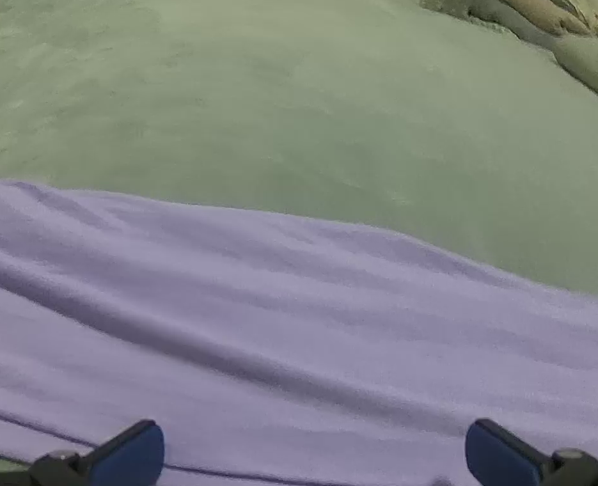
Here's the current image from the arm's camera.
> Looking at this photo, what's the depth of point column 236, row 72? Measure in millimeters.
453 millimeters
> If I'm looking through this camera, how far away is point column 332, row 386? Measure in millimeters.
178 millimeters
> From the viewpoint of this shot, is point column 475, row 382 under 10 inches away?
yes
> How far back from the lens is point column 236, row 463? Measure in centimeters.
14.8 centimeters
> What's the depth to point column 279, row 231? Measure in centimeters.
23.3 centimeters
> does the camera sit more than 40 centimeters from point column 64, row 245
no
